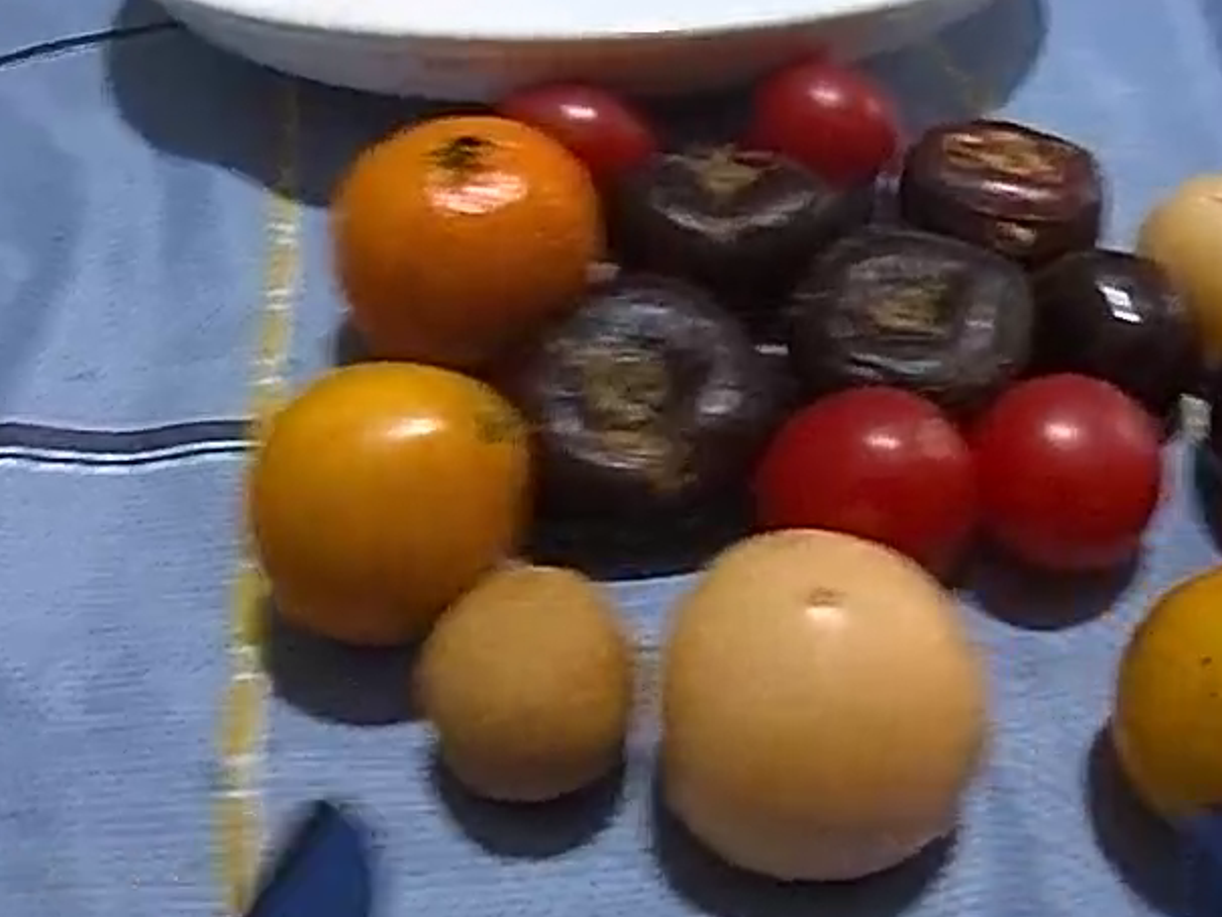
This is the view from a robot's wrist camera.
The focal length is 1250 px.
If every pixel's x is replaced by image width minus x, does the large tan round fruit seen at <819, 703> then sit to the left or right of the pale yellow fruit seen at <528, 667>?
left
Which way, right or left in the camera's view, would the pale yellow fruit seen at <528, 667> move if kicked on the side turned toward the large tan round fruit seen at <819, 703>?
left
